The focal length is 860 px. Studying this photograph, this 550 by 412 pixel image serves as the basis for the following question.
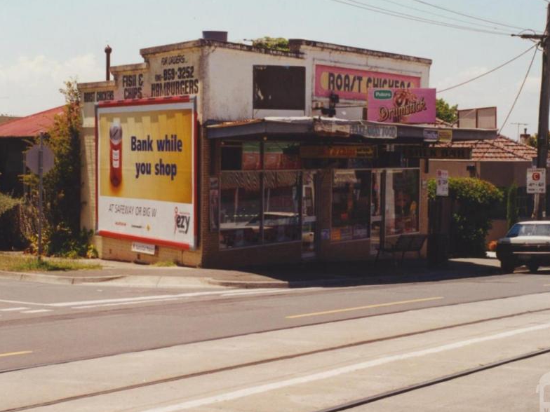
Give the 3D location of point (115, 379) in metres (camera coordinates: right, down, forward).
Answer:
(-1.74, 1.90, 9.31)

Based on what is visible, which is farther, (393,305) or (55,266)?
(55,266)

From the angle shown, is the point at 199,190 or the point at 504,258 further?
the point at 504,258

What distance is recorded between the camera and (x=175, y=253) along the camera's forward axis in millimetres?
22745

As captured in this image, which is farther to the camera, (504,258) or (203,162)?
(504,258)

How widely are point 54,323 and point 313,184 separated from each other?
1253cm

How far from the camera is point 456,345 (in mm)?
11633

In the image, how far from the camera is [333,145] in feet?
77.3

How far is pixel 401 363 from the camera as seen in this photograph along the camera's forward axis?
10374 mm

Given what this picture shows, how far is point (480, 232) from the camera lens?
1248 inches

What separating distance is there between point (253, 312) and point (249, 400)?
259 inches

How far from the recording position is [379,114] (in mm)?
25069

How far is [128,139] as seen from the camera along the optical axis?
24.4m

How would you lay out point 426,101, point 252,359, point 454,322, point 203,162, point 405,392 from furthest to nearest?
point 426,101, point 203,162, point 454,322, point 252,359, point 405,392

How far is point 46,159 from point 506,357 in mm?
14172

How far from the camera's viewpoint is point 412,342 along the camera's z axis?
12.0 metres

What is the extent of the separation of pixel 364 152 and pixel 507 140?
74.6 feet

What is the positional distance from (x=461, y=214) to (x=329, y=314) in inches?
711

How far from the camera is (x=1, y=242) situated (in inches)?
1143

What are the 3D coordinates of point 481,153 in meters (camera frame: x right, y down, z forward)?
(9.59, -2.46, 40.12)

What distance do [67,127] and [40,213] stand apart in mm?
5354

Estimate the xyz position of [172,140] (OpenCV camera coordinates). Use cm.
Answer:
(-269, -173, 2250)

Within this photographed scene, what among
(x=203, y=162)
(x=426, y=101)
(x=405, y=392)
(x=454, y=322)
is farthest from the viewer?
(x=426, y=101)
